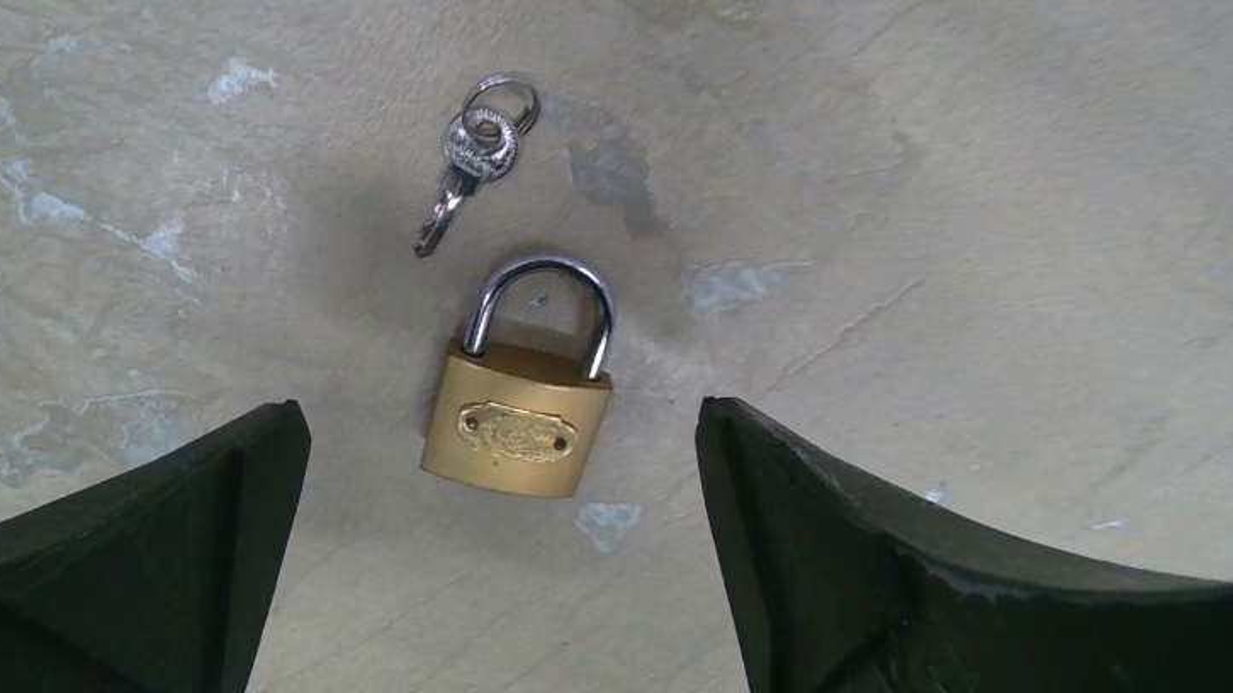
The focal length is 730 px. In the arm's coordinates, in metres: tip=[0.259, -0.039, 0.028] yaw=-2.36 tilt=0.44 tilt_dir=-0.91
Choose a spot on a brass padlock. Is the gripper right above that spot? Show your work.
Brass padlock: at (523, 396)
Spot straight below the gripper: (503, 392)
Gap right in the picture: about 0.004 m
Gap up in the picture: about -0.001 m
Picture right, in the arm's axes = (cos(yaw), sin(yaw)) = (cos(-2.36), sin(-2.36)) = (-0.710, -0.704)
Picture up, in the arm's axes = (-sin(yaw), cos(yaw)) = (0.704, -0.710)
Move = gap right * picture right + gap up * picture up = 0.004 * (-0.710, -0.704) + (-0.001) * (0.704, -0.710) = (-0.004, -0.002) m
New position = tip + move = (0.259, -0.039) + (-0.004, -0.002) = (0.255, -0.041) m
Length of the move = sqrt((-0.004)^2 + (-0.002)^2) = 0.004 m
Lined up (within 0.02 m)? 0.004 < 0.02, so yes
